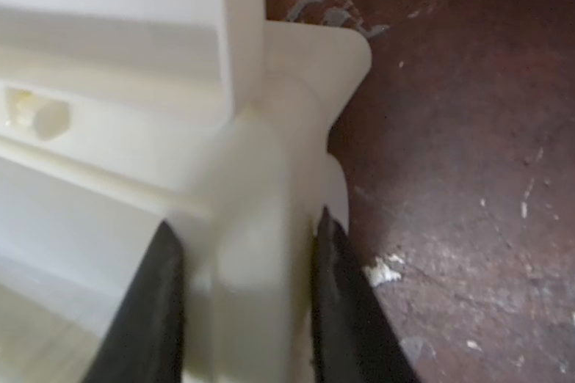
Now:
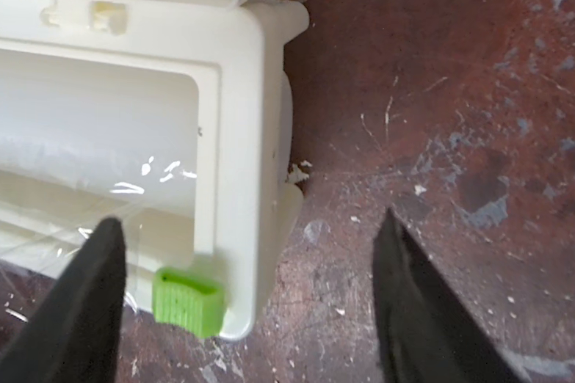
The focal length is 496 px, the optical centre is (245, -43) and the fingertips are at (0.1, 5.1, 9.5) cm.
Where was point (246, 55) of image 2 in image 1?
[256, 190]
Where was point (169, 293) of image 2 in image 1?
out of view
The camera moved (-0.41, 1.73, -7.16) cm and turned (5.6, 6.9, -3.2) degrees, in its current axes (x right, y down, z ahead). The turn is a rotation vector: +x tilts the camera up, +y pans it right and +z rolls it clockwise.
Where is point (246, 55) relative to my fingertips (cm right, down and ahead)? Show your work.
Same point in image 1: (256, 190)
Lens distortion: small
Without the rotation = (256, 190) rotated by (-5.6, -6.9, 3.2) degrees = (180, 253)
Disparity in y = 253 − 55 = 198 px
Pixels from centre = 253 − (-43) = 296 px
Depth = (focal length × move down − pixels from centre × move ahead) / disparity = (496 × 1.73 − 296 × (-7.16)) / 198 = (858.08 − (-2119.36)) / 198 = 2977.44 / 198 = 15.0 cm
Right of the camera ≈ 0.0 cm
Down from the camera ≈ 2.8 cm
Offset = (right, down, depth) − fingertips = (0.0, 2.8, 15.0) − (0.1, 5.1, 9.5) = (-0.1, -2.3, 5.5) cm
Between the fingers? no
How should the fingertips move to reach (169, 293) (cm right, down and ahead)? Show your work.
Same point in image 1: out of view, so can't triangulate
Depth by eye ≈ 14.3 cm
Right of the camera ≈ -2.2 cm
Down from the camera ≈ 9.1 cm
Offset = (right, down, depth) − fingertips = (-2.2, 9.1, 14.3) − (0.1, 5.1, 9.5) = (-2.3, 4.0, 4.8) cm
Between the fingers? no
